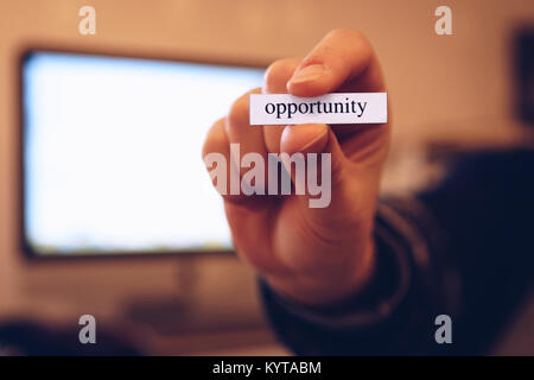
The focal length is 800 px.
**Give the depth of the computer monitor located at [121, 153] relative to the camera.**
1266mm.

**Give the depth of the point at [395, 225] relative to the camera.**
913mm.

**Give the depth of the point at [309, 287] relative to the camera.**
814mm.

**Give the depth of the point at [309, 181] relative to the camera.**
643mm.

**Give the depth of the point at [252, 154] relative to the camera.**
661mm.

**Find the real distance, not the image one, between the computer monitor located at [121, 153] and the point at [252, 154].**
644mm.

